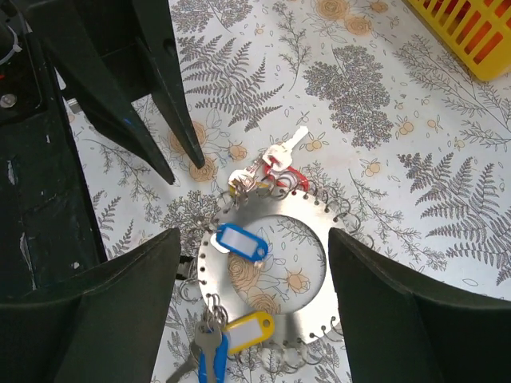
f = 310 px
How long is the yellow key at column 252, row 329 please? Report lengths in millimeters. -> 40mm
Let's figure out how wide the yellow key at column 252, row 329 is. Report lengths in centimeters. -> 2.3cm
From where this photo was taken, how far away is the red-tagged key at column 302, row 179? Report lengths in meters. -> 0.307m
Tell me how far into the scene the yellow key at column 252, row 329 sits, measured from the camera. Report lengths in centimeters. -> 25.4cm
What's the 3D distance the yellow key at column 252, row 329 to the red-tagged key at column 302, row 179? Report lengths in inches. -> 5.6in
